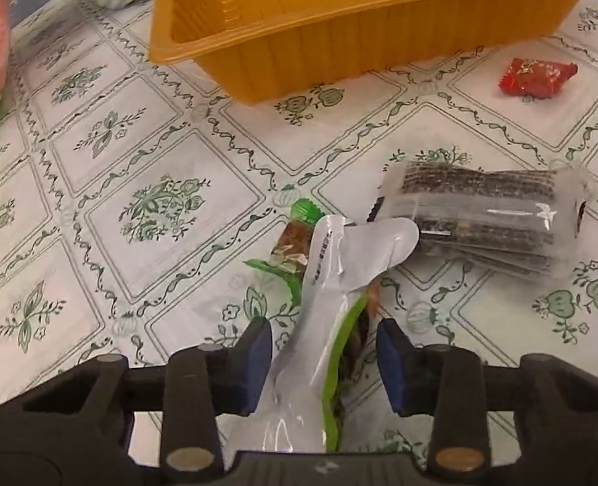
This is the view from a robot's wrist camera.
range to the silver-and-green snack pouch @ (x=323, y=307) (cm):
16.4
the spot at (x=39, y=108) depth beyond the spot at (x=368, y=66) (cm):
7.5
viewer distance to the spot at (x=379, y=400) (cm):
16.5
